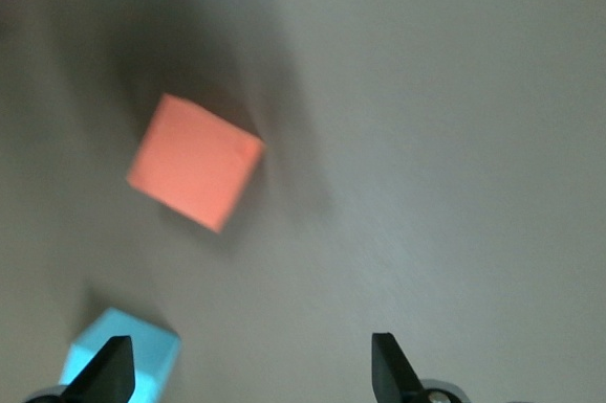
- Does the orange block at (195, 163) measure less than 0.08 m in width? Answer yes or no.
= Yes.
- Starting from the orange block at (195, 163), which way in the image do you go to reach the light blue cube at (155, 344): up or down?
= down
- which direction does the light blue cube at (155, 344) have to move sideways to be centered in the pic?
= right
